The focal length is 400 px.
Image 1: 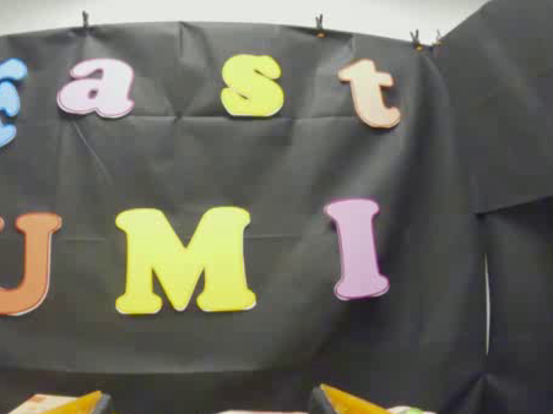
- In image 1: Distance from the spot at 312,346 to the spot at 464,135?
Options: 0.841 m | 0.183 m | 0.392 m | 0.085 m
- 0.841 m
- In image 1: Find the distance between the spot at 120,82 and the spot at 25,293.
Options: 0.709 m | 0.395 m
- 0.709 m
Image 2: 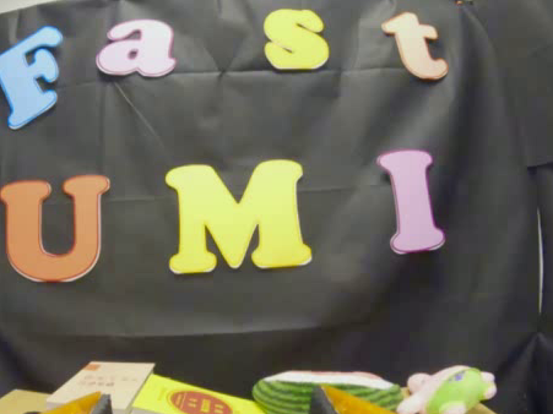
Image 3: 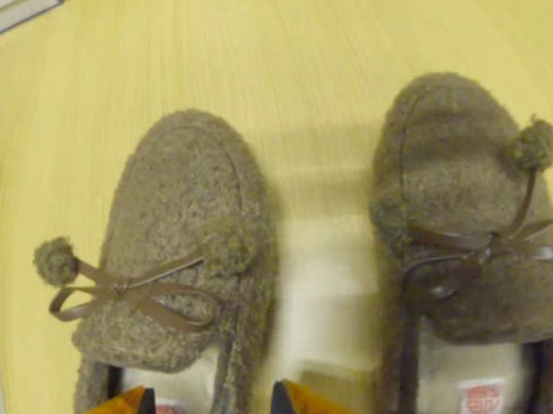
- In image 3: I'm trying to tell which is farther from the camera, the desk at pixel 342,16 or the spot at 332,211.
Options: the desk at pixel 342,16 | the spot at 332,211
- the desk at pixel 342,16
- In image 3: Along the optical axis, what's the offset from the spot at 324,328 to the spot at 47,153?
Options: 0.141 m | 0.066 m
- 0.066 m
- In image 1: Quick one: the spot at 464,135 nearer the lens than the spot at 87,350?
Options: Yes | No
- No
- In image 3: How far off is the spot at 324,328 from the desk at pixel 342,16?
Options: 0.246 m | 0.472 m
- 0.246 m
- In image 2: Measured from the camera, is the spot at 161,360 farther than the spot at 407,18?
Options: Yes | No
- No
